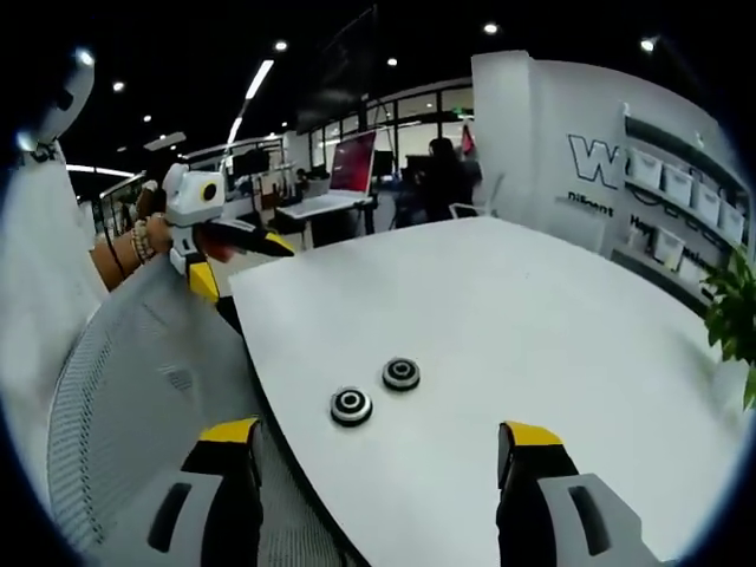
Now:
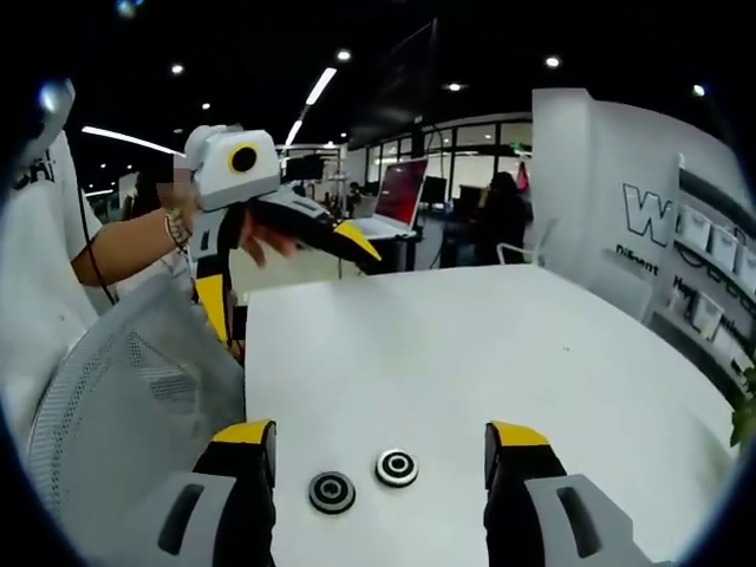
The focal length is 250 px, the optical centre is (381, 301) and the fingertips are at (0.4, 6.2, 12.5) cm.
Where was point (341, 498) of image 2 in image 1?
[360, 407]
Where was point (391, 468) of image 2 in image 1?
[396, 372]
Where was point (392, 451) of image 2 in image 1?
[395, 360]
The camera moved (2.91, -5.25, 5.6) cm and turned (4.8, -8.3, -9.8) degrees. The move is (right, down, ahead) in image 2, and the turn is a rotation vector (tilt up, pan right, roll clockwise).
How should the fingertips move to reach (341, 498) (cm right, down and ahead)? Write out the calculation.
In image 1: (360, 407)
Lens distortion: too large to triangulate
Estimated depth ≈ 16.9 cm
Right of the camera ≈ -3.5 cm
Down from the camera ≈ 17.4 cm
From the fingertips = (right, down, depth) - fingertips = (-3.5, 17.4, 16.9) - (0.4, 6.2, 12.5) = (-3.9, 11.2, 4.4) cm
Between the fingers? no
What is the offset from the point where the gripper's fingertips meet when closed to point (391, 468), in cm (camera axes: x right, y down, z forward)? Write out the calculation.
In image 1: (396, 372)
Lens distortion: too large to triangulate
Estimated depth ≈ 20.0 cm
Right of the camera ≈ 1.0 cm
Down from the camera ≈ 15.9 cm
From the fingertips = (right, down, depth) - fingertips = (1.0, 15.9, 20.0) - (0.4, 6.2, 12.5) = (0.6, 9.7, 7.5) cm
Between the fingers? no
